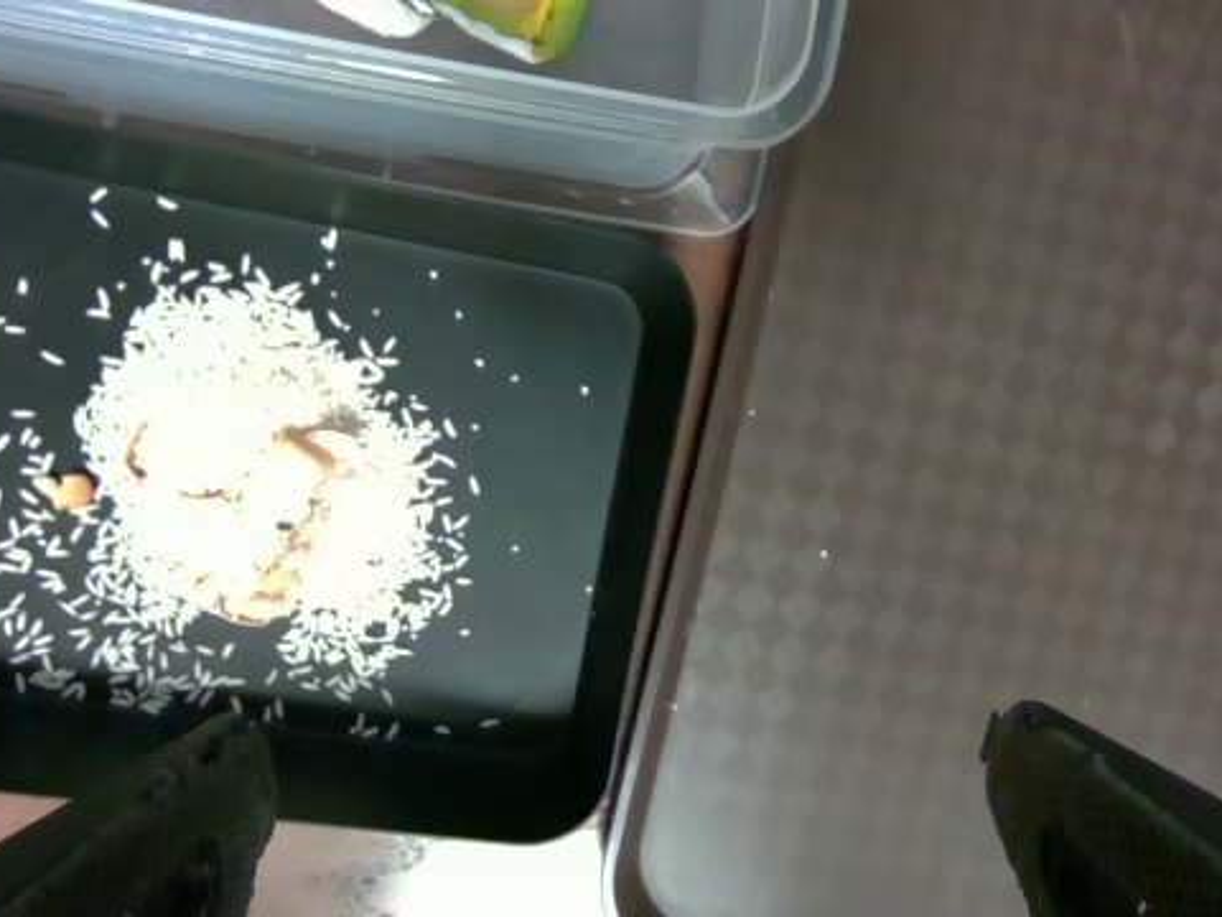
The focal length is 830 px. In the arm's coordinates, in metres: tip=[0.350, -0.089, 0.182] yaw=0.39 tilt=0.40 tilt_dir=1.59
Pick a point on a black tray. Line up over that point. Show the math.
Black tray: pixel (556, 284)
Spot straight below the gripper: (533, 513)
Offset right in the image: about 0.008 m
Offset up in the image: about 0.077 m
Image right, in the arm's axes = (cos(yaw), sin(yaw)) = (cos(0.39), sin(0.39)) = (0.925, 0.380)
Image up, in the arm's axes = (-sin(yaw), cos(yaw)) = (-0.380, 0.925)
Move = offset right * image right + offset up * image up = 0.008 * (0.925, 0.380) + 0.077 * (-0.380, 0.925) = (-0.022, 0.074) m
Target = tip + move = (0.350, -0.089) + (-0.022, 0.074) = (0.328, -0.015) m
Distance to move = sqrt((-0.022)^2 + 0.074^2) = 0.077 m
Lined up before the move (within 0.02 m)? 0.077 >= 0.02, so no
